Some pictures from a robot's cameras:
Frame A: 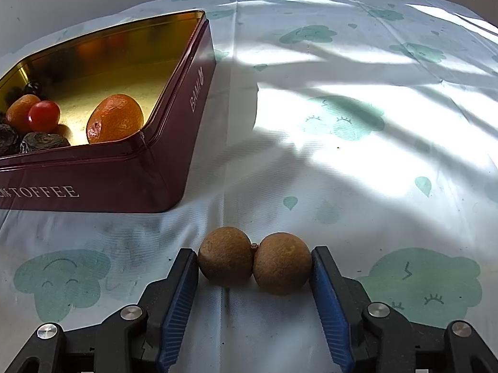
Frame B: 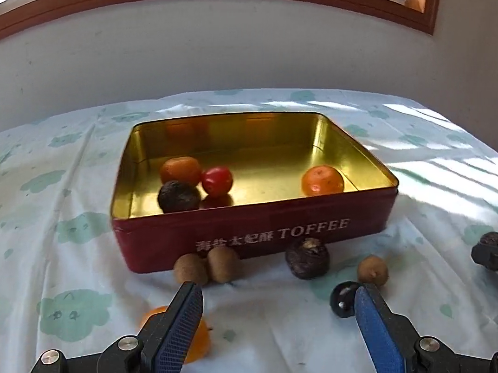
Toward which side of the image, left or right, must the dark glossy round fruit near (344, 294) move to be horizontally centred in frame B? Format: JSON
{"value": "left"}

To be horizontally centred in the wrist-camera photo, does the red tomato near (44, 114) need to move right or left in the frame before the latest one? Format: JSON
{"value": "right"}

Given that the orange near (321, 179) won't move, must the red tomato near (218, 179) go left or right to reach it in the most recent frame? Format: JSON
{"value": "right"}

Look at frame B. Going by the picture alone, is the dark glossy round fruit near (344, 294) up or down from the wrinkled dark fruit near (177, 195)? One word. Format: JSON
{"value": "down"}

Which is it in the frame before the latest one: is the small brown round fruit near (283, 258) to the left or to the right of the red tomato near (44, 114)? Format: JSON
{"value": "right"}

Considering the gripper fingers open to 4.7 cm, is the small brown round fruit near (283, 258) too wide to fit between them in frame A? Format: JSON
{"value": false}

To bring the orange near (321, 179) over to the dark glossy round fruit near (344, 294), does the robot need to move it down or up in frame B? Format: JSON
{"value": "down"}

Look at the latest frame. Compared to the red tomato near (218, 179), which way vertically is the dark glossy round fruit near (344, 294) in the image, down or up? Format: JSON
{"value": "down"}

